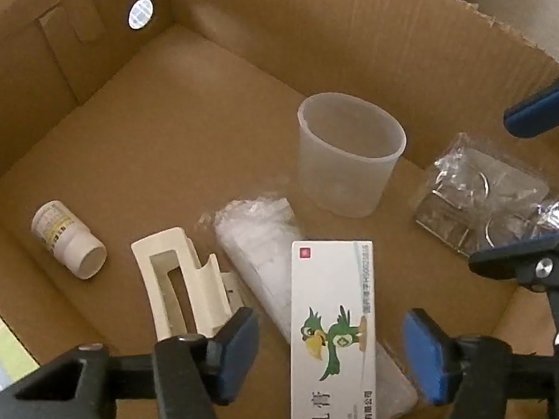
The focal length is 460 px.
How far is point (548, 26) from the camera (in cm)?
64.6
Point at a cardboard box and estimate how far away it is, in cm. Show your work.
Pixel: (334, 314)
Edge pixels: (292, 341), (375, 341)
Size in the image = 375 − 292 = 83 px
Actual size ≈ 3.8 cm
Depth = focal length × actual size ÷ size in the image = 460 × 3.8 ÷ 83 = 21.1 cm
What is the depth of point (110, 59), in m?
0.297
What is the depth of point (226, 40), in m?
0.318
